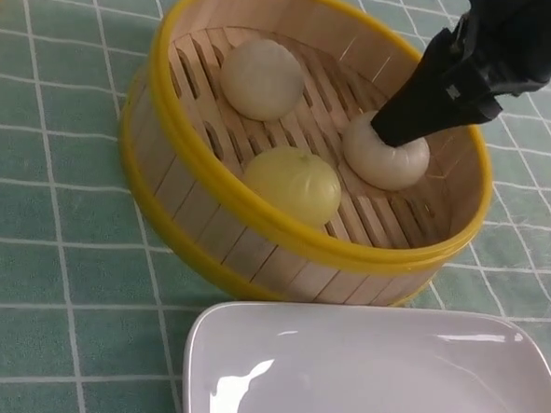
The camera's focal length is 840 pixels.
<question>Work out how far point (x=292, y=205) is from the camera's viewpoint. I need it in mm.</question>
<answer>450 mm.</answer>
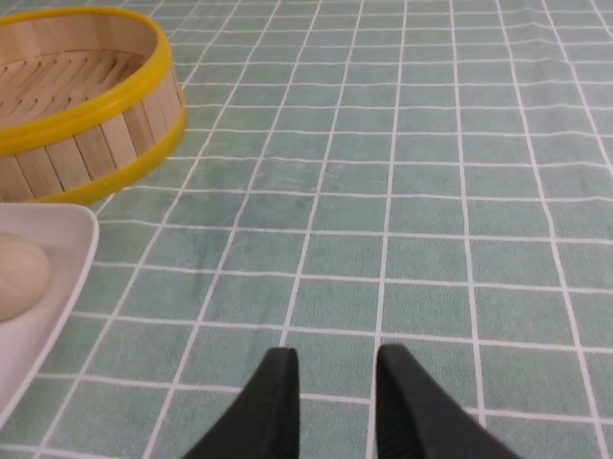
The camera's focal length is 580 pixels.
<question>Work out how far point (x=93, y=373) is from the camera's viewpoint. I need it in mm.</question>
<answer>292 mm.</answer>
